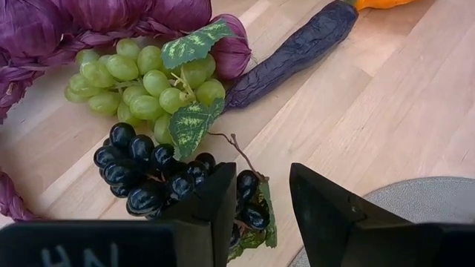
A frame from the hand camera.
what sideways move puts the gripper in line with the purple eggplant at x=297, y=51?
A) right 4.5 cm B) left 4.5 cm
A)
how far is the dark grapes at x=145, y=178 off the gripper centerline, left or right?
A) left 8.0 cm B) right 8.0 cm
A)
Robot, how far forward along the tool axis is the purple eggplant at x=297, y=51 from your fingertips?
A) 4.4 cm B) 14.6 cm C) 8.1 cm
B)
In the picture from the camera on the wrist, what's the up/down difference between the dark grapes at x=145, y=178 and the gripper's direction line?
A) down 3.5 cm B) up 3.5 cm
A)
Based on the hand-eye camera, up or down to aim at the purple eggplant at x=297, y=51?
A) up B) down
A)
what is distance of the dark grapes at x=145, y=178 to the camera
A) 51.5 cm B) 17.7 cm C) 25.3 cm D) 36.1 cm
B)
